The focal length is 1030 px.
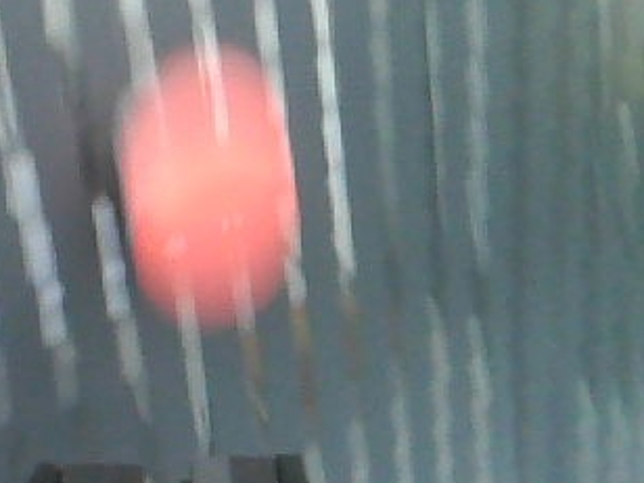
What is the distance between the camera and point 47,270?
0.211 metres

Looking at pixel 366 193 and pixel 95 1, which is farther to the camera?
pixel 366 193

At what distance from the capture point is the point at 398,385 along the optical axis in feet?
0.947

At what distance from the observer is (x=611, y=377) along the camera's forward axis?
35.5cm

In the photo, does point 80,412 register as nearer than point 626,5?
Yes

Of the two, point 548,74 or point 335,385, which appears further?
point 548,74

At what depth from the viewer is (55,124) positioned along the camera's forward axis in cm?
20.4

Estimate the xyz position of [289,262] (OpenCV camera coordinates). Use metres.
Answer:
(-0.008, 0.005, 0.252)

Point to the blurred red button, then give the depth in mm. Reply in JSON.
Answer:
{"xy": [208, 187], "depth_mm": 202}

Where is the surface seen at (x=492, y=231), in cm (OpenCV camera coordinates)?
(4.7, -0.3, 29.6)

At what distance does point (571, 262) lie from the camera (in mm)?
324

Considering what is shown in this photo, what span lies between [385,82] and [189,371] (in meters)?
0.085

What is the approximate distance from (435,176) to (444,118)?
15 mm

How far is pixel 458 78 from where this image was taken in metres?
0.273

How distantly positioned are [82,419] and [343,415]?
7.9cm

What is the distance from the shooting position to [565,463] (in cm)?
35.2

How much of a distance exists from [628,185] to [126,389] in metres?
0.178

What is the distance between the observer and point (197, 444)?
0.815ft
